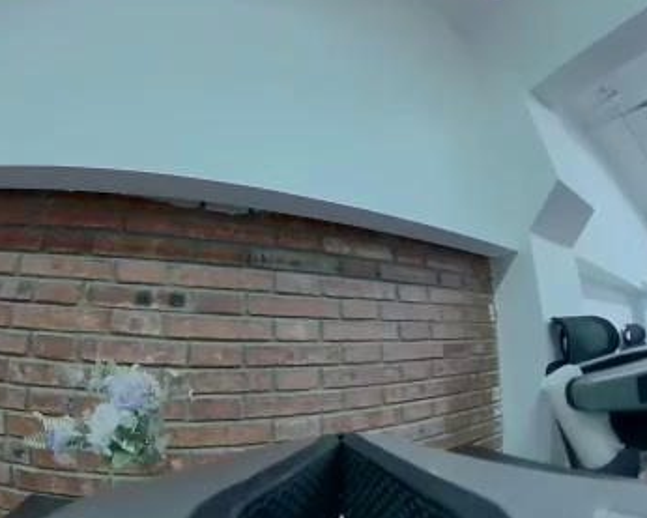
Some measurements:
Question: Which is the far one, the surface at [548, 236] or the surface at [225, 70]?
Answer: the surface at [548, 236]

Question: In this picture, how far from the camera is the surface at [272, 197]?
Answer: 627 millimeters

Question: Work out how far the surface at [348, 326] is from the camera's viewpoint.
Answer: 721 millimeters

Question: Along the viewing direction, how far away is the surface at [530, 298]?
Answer: 848 millimeters

